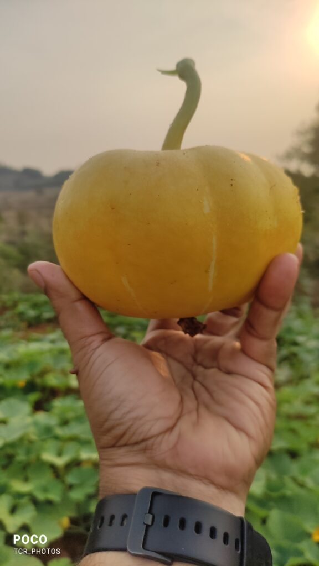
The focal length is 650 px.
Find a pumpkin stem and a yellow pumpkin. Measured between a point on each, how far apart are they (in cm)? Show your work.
Pumpkin stem: at (187, 103), depth ≈ 30.2 cm
Yellow pumpkin: at (174, 225), depth ≈ 26.1 cm
Offset across the image ≈ 6.1 cm
Depth offset = 30.2 - 26.1 = 4.1 cm
Total distance = √(offset across the image² + depth offset²) = √(6.1² + 4.1²) = 7.3 cm
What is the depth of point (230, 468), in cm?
29.7
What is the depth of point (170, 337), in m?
0.361
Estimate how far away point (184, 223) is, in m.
0.262
